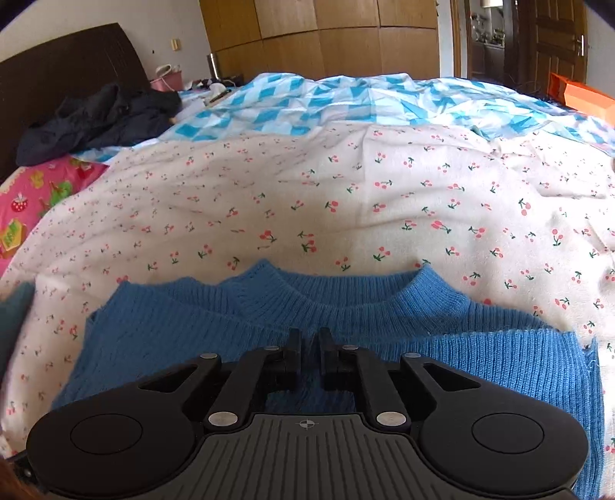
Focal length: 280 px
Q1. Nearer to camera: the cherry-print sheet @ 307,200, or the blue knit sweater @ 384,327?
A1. The blue knit sweater.

